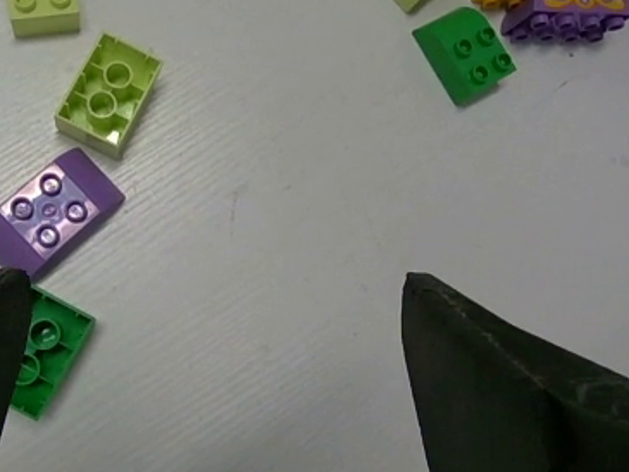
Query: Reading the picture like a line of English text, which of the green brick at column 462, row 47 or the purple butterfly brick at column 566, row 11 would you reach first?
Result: the green brick
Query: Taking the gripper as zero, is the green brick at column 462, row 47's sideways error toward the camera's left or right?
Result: right
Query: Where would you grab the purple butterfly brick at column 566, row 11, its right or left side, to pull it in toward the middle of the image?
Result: left
